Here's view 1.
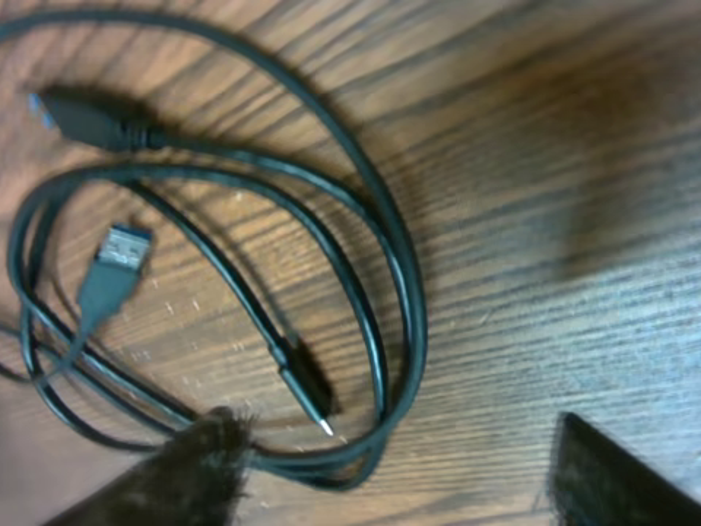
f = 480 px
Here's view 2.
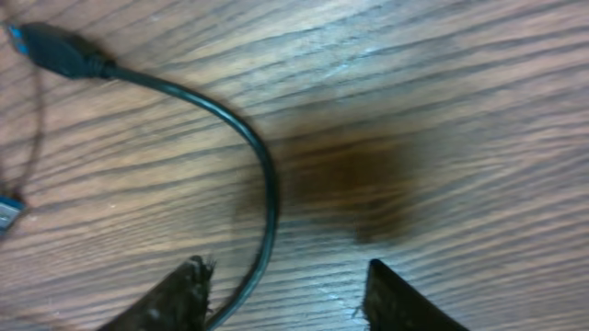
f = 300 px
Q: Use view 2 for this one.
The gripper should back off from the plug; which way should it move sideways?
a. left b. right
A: b
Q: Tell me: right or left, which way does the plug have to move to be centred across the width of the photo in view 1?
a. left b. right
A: b
